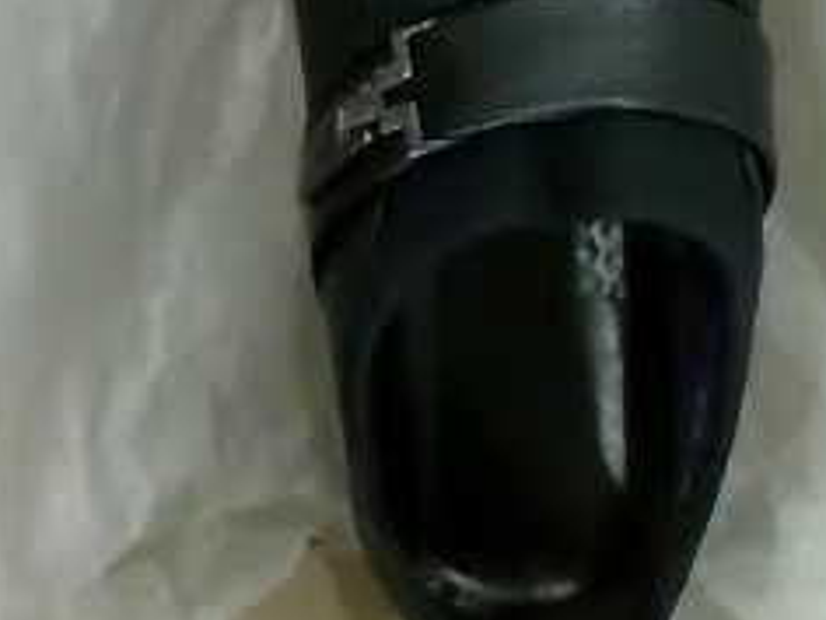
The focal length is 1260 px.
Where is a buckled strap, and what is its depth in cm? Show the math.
Pixel: (533, 54)
Opposite edges: (324, 115), (767, 80)
Apparent span = sqrt((767 - 324)**2 + (115 - 80)**2) = 444 px
Physical span ~ 7.4 cm
Distance = focal length * physical span / apparent span = 1260 * 7.4 / 444 = 21.0 cm
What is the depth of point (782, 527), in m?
0.248
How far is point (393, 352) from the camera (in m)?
0.221
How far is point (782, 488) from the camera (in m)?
0.248
